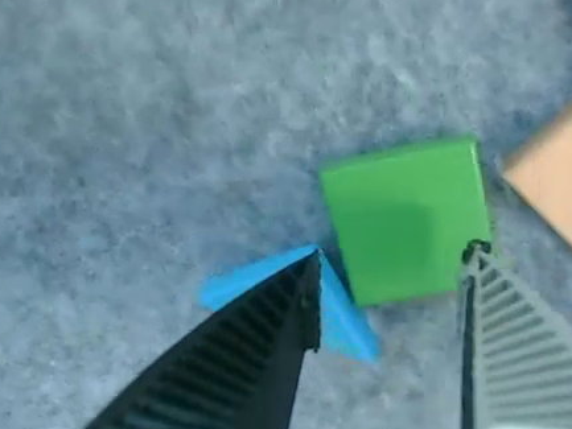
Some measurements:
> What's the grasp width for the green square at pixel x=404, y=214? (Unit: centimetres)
around 3.5 centimetres
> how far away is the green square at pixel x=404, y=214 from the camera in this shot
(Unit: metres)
around 0.134 metres
